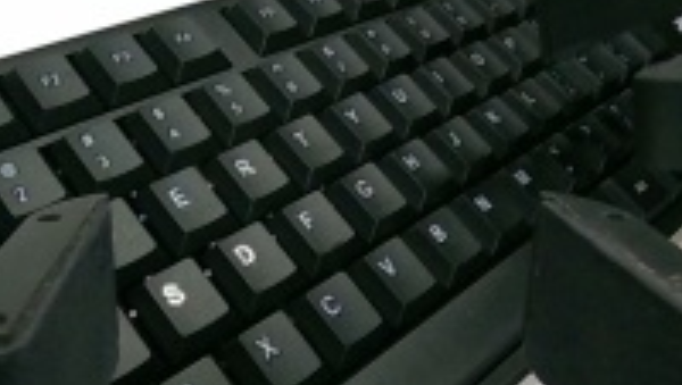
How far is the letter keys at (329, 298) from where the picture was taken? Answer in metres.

0.159

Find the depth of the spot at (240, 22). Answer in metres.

0.202

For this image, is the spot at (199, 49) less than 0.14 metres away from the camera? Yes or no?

no

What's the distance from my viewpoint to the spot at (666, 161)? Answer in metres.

0.158

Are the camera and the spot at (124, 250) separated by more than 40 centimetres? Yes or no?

no

